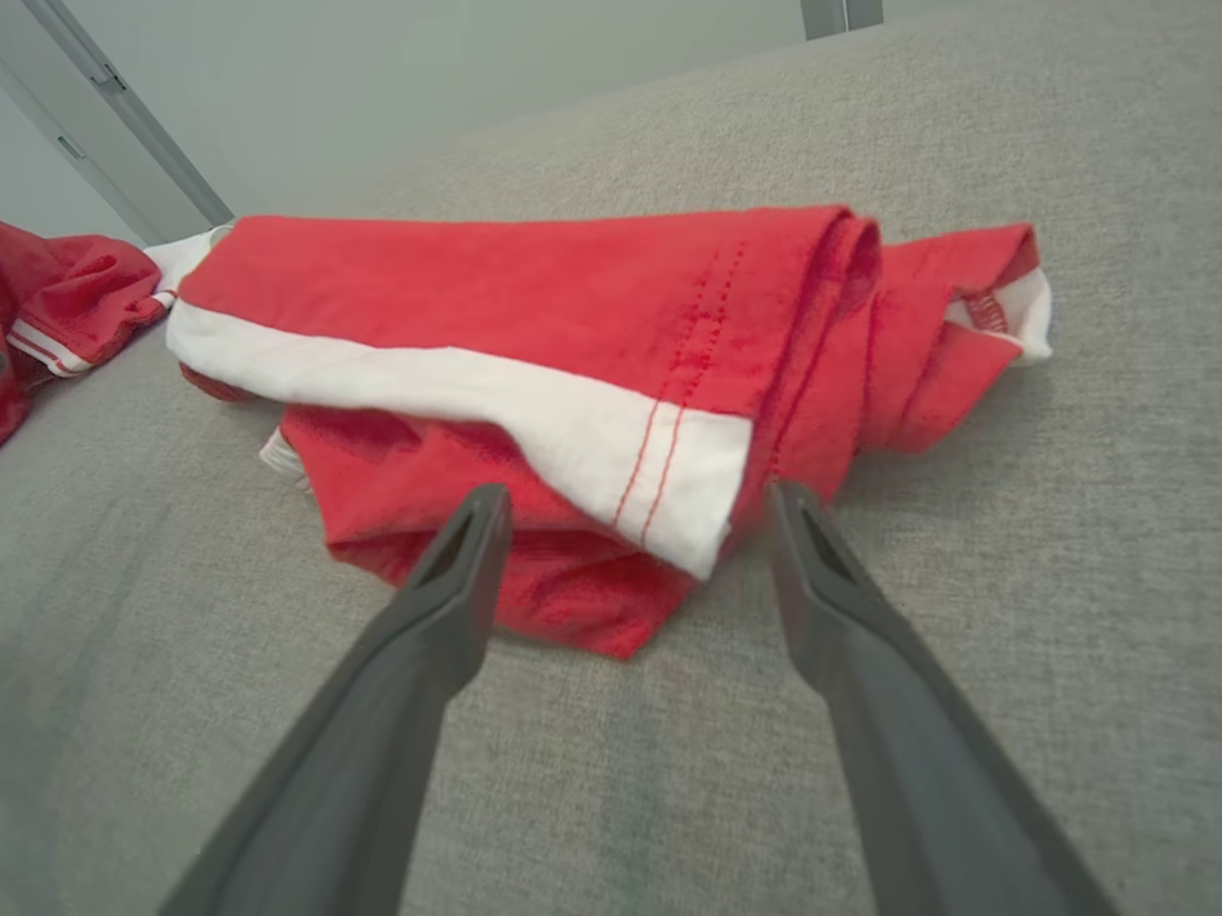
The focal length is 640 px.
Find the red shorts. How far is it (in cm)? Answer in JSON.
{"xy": [510, 323], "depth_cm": 14.0}
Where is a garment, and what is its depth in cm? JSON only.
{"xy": [7, 308], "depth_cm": 38.9}
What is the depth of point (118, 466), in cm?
29.5
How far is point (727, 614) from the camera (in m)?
0.137
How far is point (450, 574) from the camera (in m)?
0.087
